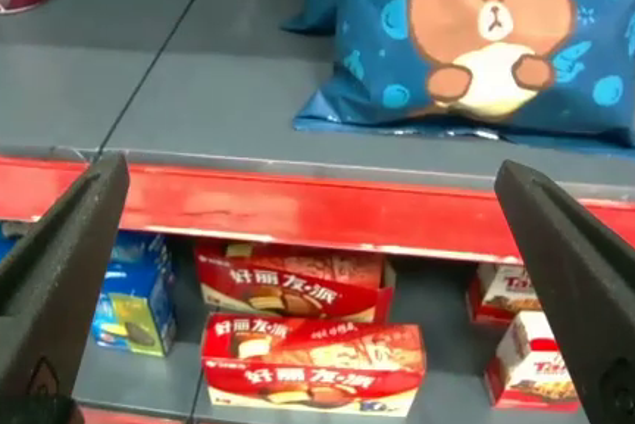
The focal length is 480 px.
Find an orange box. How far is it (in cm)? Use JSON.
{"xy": [328, 365], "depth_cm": 53.1}
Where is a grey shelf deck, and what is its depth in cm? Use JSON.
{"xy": [451, 417], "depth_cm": 58.6}
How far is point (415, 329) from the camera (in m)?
0.55
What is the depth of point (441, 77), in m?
0.28
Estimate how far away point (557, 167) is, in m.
0.28
